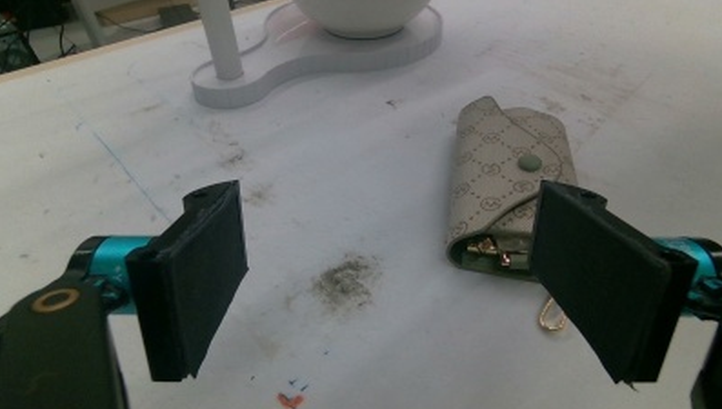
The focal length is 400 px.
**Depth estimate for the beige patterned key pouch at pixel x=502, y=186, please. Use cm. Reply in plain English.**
Estimated at 18.1 cm.

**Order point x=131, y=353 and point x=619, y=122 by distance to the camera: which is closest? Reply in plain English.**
That's point x=131, y=353.

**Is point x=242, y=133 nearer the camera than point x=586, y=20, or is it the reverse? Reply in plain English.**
It looks like point x=242, y=133 is nearer.

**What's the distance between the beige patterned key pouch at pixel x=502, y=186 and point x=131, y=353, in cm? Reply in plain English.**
My estimate is 16.8 cm.

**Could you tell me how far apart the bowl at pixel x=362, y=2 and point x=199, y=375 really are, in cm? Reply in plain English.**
My estimate is 27.2 cm.

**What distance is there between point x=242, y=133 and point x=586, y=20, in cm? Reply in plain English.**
I'd say 38.4 cm.

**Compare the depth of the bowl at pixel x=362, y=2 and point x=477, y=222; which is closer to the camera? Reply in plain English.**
It's point x=477, y=222.

